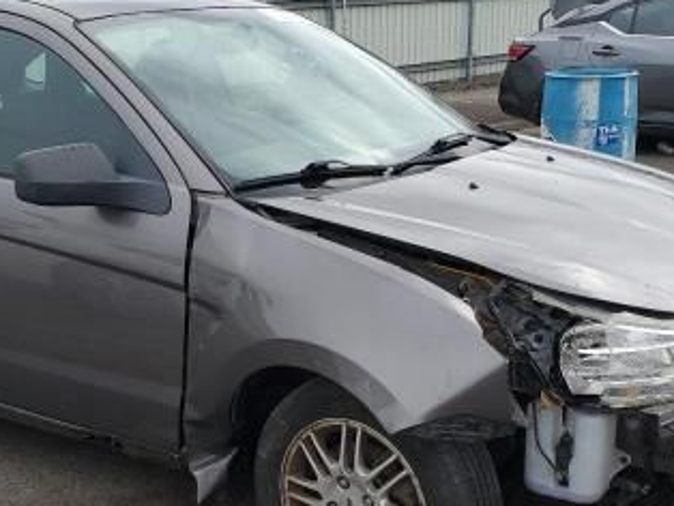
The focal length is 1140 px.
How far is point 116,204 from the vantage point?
10.8 ft

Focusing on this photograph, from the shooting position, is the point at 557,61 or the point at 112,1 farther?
the point at 557,61

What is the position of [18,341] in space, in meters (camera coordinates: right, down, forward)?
(-1.02, 0.28, 3.59)

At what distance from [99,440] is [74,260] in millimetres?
593

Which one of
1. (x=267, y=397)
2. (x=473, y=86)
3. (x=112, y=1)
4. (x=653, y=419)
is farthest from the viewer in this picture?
(x=473, y=86)

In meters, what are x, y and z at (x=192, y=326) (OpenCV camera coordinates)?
(-0.41, 0.21, 3.20)

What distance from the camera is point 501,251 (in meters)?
2.95

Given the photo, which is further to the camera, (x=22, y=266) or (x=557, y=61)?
(x=557, y=61)

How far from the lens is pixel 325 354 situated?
2.91 metres

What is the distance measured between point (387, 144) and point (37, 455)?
171cm

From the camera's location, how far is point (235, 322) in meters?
3.10

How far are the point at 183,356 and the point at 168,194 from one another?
471mm

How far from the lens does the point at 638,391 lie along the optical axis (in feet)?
8.95

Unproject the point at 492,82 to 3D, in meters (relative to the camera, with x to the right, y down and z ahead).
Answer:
(2.35, -2.58, 17.68)

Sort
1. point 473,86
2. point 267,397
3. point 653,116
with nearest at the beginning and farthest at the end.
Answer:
1. point 267,397
2. point 653,116
3. point 473,86

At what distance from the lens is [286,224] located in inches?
123

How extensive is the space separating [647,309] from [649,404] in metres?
0.23

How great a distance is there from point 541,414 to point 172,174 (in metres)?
1.25

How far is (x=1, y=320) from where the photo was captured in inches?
142

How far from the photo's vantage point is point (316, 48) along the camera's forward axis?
166 inches

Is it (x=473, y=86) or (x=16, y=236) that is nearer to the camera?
(x=16, y=236)

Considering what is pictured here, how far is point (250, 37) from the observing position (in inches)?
158

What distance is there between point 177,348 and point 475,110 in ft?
38.3
